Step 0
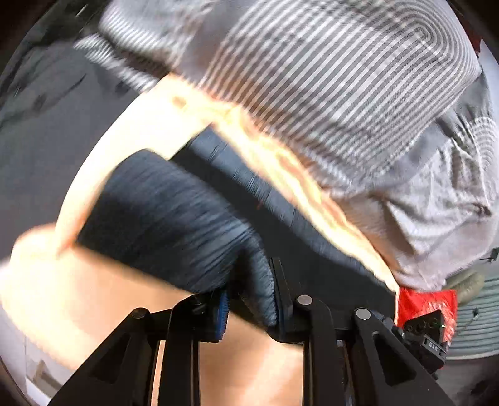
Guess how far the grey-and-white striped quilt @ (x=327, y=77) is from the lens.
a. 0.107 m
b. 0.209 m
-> b
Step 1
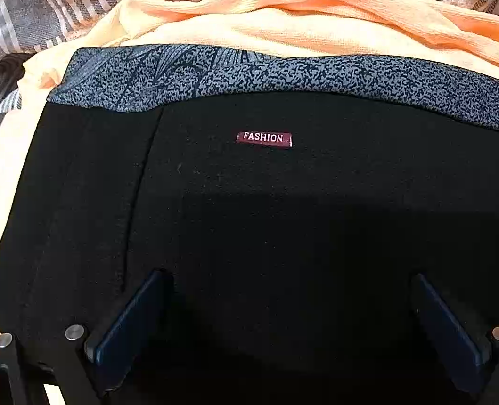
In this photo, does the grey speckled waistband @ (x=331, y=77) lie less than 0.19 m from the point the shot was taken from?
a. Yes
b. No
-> a
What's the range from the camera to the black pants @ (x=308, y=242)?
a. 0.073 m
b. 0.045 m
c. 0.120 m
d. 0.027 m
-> c
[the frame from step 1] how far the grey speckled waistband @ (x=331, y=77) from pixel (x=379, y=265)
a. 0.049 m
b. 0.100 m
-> b
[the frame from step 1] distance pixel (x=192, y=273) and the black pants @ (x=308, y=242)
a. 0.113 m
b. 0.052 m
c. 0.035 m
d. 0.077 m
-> b
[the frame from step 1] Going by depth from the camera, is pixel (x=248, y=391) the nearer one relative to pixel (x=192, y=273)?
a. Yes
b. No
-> a
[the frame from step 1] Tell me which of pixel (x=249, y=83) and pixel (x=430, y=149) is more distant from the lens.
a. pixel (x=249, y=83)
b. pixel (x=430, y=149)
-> a
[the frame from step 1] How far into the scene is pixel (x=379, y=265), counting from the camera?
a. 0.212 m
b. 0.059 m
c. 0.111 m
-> c
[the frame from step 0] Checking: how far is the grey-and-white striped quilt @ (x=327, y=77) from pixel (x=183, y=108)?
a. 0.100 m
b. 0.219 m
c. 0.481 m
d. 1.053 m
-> b
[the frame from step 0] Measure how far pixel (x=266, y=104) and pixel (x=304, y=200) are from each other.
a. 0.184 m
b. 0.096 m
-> a
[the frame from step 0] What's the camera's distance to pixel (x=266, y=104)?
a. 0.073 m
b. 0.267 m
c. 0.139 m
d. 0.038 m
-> b
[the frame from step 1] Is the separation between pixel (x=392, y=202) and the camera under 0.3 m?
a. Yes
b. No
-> a
